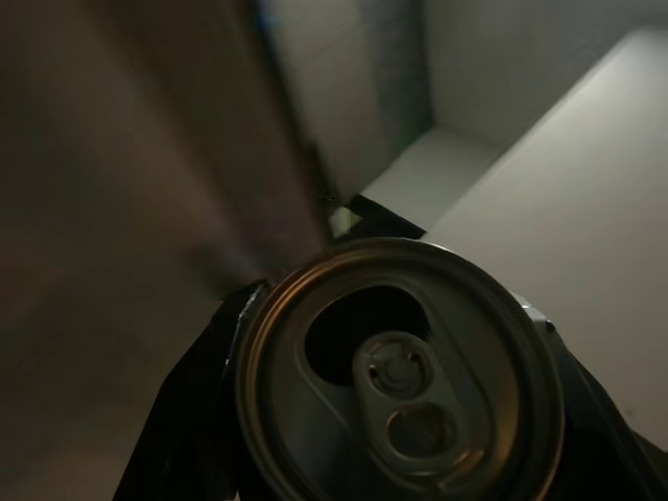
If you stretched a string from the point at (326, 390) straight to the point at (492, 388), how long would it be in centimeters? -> approx. 2.6 cm
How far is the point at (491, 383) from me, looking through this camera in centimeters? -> approx. 6.5 cm
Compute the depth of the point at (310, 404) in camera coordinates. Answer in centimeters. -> approx. 6.4 cm
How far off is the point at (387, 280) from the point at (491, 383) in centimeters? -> approx. 2.4 cm
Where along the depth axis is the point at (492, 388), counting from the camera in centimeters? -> approx. 6.4 cm
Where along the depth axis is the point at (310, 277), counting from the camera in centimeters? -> approx. 7.4 cm
